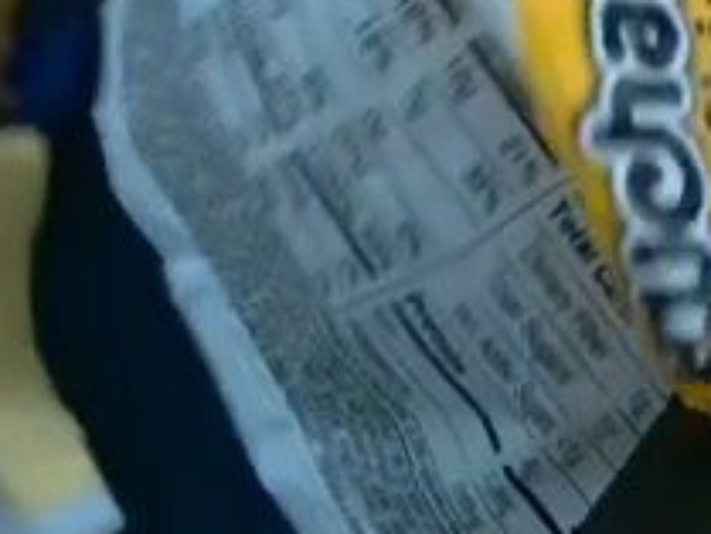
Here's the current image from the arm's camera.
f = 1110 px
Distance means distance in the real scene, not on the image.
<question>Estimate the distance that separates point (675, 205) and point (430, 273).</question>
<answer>That's roughly 35 millimeters.</answer>
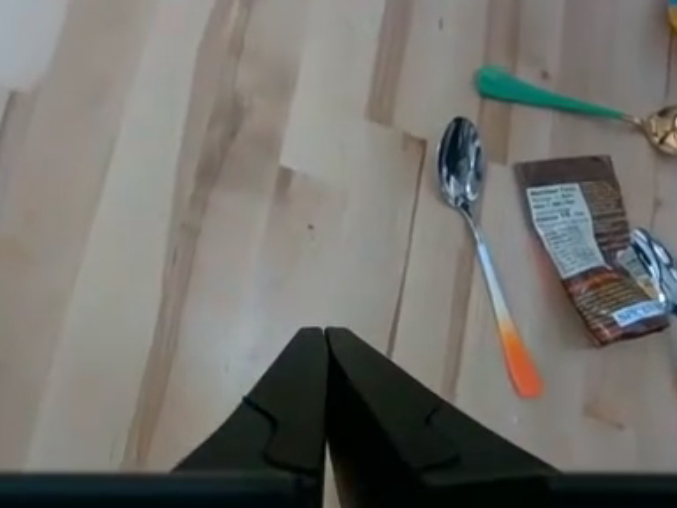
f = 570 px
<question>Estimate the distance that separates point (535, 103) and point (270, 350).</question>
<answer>That's roughly 241 millimeters.</answer>
